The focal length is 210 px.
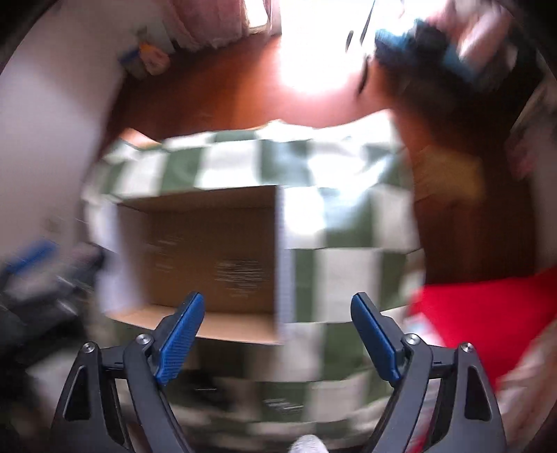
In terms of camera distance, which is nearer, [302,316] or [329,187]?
[302,316]

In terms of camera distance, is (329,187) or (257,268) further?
(329,187)

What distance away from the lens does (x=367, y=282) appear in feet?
0.758

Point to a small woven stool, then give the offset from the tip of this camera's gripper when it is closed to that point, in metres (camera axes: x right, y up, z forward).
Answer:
[449,174], offset (0.554, 0.236, 0.374)

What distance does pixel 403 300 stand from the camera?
0.257 metres

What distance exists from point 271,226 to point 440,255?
0.824m

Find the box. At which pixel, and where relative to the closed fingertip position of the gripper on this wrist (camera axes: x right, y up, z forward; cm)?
[240, 274], offset (-3.9, -0.2, 9.1)

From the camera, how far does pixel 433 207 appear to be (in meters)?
0.706

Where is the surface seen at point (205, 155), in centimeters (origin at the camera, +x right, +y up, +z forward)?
(-10.2, 11.5, 28.0)

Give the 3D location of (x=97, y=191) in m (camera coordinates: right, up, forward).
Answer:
(-0.320, 0.081, 0.276)

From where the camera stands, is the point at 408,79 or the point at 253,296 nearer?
the point at 253,296

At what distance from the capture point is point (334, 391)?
21.1cm

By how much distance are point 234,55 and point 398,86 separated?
847 millimetres

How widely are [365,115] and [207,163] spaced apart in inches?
30.70

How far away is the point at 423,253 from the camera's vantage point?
0.694m

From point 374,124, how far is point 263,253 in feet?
1.020

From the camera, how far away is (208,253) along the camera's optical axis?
22.4 cm

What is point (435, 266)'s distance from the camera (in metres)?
0.689

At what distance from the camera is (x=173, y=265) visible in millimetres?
224
